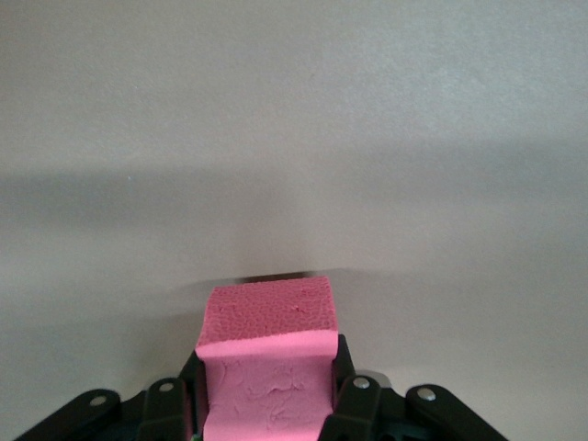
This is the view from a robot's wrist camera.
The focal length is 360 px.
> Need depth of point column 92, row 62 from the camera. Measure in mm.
around 174mm
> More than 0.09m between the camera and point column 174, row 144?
yes
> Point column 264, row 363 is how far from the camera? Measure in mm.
around 132mm
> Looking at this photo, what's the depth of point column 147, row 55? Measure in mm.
around 174mm
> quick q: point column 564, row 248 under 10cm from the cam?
no
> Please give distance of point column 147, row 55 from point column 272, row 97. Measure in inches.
around 2.5in
